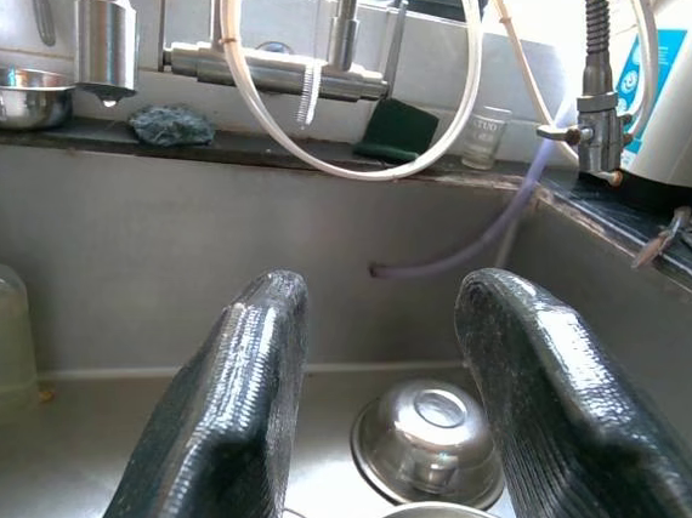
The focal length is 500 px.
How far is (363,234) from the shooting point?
1.525 ft

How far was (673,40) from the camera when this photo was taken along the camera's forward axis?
40.4 cm

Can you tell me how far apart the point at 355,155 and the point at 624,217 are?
238 mm

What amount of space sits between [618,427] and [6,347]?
0.44 metres

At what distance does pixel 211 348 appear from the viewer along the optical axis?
6.7 centimetres

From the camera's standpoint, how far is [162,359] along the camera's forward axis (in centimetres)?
47.0

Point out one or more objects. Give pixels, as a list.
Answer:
- small glass (487, 154)

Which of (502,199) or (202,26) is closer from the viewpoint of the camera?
(202,26)

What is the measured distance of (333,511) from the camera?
1.250ft

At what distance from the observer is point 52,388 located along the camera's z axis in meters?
0.44

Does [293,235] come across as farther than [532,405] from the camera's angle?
Yes

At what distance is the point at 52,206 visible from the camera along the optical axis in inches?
15.14

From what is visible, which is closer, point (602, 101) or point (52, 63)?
point (602, 101)

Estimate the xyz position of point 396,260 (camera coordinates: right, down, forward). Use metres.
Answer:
(0.050, 0.002, 0.486)

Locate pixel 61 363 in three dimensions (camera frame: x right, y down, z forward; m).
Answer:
(-0.259, 0.095, 0.444)

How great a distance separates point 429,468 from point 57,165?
38.3cm

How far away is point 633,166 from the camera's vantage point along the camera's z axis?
0.44m

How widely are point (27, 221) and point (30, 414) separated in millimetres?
165
